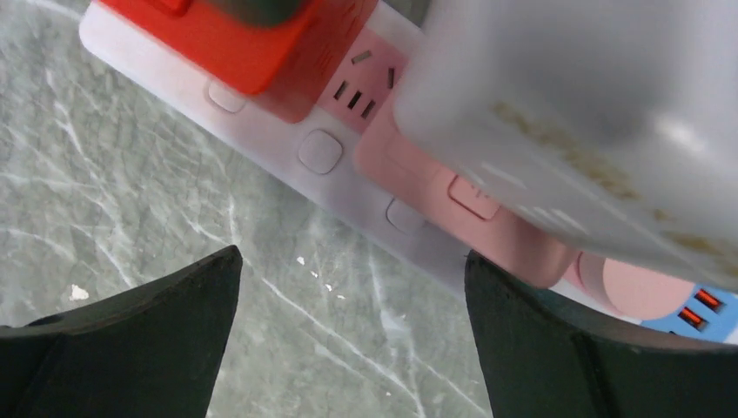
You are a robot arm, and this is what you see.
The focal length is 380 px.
Question: Find the depth of the blue cube socket.
Answer: 156mm

Question: Tell me the sideways distance I'd have to cover to line up with the blue cube socket.
Answer: right by 149mm

